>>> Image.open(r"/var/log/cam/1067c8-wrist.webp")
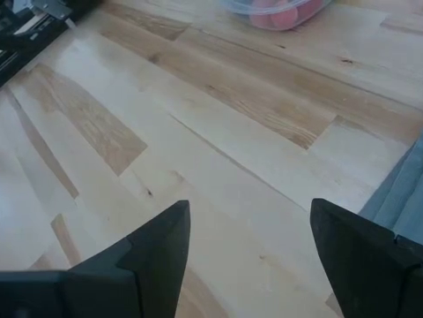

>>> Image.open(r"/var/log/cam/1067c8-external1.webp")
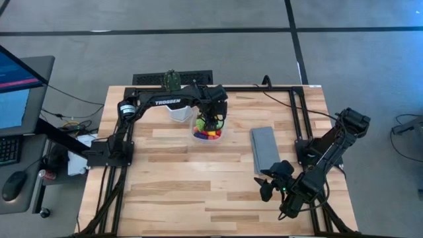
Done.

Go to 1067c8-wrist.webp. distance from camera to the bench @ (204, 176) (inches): 10.7
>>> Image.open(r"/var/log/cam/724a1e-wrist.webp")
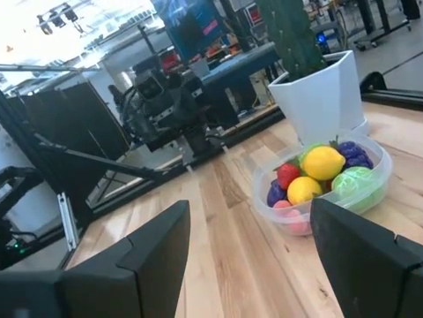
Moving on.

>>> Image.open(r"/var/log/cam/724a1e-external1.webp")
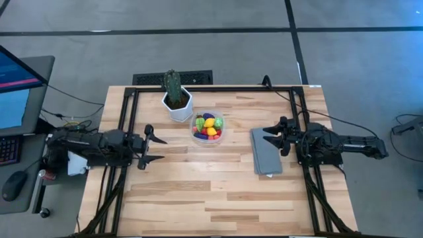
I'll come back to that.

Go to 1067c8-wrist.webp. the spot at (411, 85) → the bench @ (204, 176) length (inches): 7.8
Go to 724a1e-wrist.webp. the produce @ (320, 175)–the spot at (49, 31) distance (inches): 195.0
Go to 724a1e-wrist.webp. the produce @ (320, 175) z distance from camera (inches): 13.7
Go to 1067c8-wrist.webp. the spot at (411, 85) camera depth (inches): 9.3
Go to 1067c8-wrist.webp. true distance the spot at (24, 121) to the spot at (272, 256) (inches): 17.0
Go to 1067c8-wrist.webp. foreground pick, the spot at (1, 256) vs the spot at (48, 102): spot at (1, 256)
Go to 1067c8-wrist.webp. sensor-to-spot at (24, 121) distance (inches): 17.8
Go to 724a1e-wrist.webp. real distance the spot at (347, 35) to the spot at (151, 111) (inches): 215.3
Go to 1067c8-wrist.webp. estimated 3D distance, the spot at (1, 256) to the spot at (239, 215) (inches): 10.9
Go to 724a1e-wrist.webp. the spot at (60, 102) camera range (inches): 170.1
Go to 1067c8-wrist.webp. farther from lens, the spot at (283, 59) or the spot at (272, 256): spot at (283, 59)
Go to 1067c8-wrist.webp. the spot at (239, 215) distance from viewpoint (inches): 9.4
